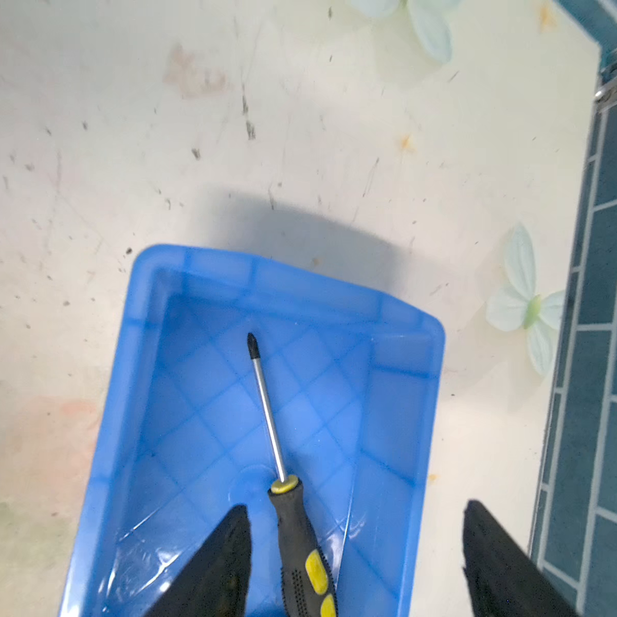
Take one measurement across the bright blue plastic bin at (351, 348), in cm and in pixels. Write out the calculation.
Real size ≈ 13.0 cm
Opposite edges: (100, 428), (426, 472)
Size in the image = sqrt((426 - 100)^2 + (472 - 428)^2) = 329 px
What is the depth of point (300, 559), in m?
0.175
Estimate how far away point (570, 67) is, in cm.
31.4
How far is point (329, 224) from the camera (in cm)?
21.1
